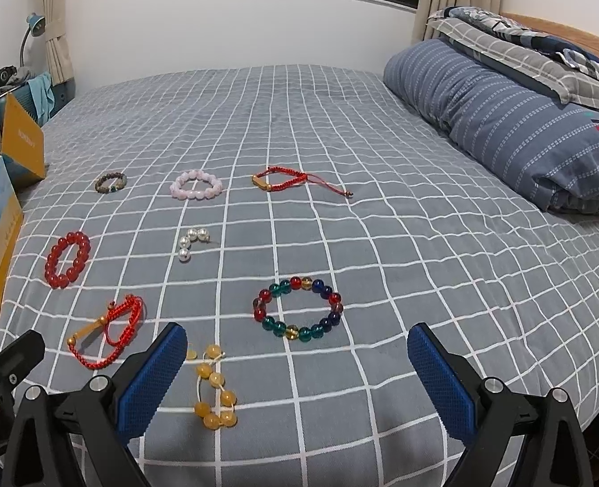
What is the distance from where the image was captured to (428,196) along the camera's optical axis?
0.350 metres

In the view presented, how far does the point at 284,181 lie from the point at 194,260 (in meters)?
0.168

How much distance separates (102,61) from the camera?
828 millimetres

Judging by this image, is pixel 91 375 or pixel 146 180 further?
pixel 146 180

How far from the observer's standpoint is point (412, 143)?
54.6 centimetres

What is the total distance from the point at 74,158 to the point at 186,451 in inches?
25.42

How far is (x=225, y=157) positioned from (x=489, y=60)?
70.5cm

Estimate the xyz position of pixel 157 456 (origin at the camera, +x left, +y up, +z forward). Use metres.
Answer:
(0.086, -0.127, 0.111)

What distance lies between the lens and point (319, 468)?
11.9 cm

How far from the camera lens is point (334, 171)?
0.387 m

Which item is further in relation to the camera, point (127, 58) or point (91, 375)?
point (127, 58)

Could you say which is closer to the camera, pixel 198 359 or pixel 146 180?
pixel 198 359

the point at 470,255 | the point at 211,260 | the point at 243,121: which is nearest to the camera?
the point at 211,260

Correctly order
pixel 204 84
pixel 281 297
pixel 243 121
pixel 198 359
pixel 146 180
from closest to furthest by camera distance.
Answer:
pixel 198 359, pixel 281 297, pixel 146 180, pixel 243 121, pixel 204 84

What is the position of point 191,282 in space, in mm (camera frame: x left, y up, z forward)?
(92, -32, 220)

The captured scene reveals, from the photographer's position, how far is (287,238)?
0.268 m

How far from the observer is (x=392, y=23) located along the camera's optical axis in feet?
2.906

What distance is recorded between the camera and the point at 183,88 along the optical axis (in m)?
0.833

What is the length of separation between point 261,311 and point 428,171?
1.201 feet

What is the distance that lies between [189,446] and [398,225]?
28.7 cm

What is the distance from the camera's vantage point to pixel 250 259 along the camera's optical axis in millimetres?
245

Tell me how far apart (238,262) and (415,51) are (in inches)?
36.57

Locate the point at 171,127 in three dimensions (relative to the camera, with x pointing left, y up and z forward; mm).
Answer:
(305, 279, 565)
